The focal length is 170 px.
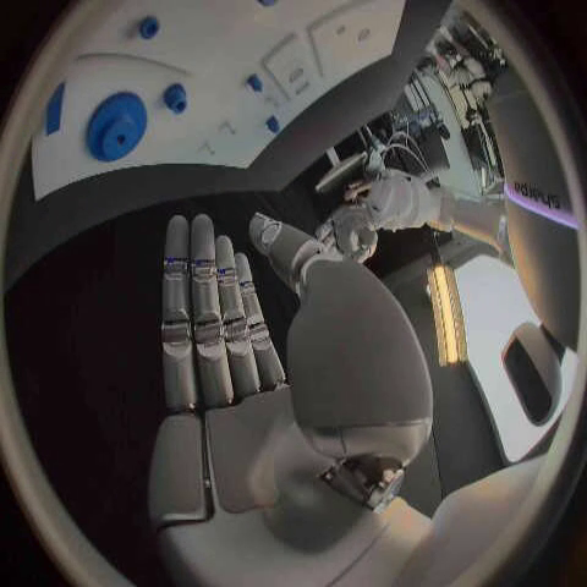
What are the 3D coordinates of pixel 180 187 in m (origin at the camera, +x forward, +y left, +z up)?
(0.246, 0.205, 0.160)

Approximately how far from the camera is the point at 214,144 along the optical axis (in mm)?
209

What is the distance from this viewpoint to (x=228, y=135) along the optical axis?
209mm

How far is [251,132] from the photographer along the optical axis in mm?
240

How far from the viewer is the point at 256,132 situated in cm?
24.9

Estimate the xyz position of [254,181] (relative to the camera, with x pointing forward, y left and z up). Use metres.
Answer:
(0.470, 0.109, 0.283)

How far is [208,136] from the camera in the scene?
0.183m

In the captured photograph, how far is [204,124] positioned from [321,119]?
30.2cm

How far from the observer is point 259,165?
0.392 meters

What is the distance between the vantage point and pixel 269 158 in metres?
0.385

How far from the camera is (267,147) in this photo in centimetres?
32.8

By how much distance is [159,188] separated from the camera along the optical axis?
8.01 inches

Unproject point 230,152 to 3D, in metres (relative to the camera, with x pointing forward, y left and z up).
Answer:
(0.255, 0.110, 0.212)

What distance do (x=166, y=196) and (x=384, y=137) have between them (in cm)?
88.1
